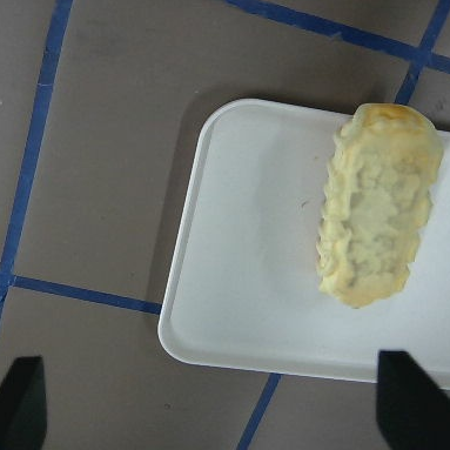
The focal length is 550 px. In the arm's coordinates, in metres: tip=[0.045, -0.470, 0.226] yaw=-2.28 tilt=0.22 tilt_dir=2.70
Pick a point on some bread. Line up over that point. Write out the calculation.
Bread: pixel (384, 162)
Spot straight below the gripper: (163, 146)
Gap right in the picture ≈ 0.134 m
Gap up in the picture ≈ -0.002 m
Picture right, in the arm's axes = (cos(yaw), sin(yaw)) = (cos(-2.28), sin(-2.28)) = (-0.651, -0.759)
Picture up, in the arm's axes = (-sin(yaw), cos(yaw)) = (0.759, -0.651)
Move = gap right · picture right + gap up · picture up = 0.134 · (-0.651, -0.759) + (-0.002) · (0.759, -0.651) = (-0.089, -0.100) m
Target = tip + move = (0.045, -0.470) + (-0.089, -0.100) = (-0.044, -0.570) m
Distance to move = √((-0.089)² + (-0.100)²) = 0.134 m
Lined up already (within 0.02 m)? 0.134 ≥ 0.02, so no
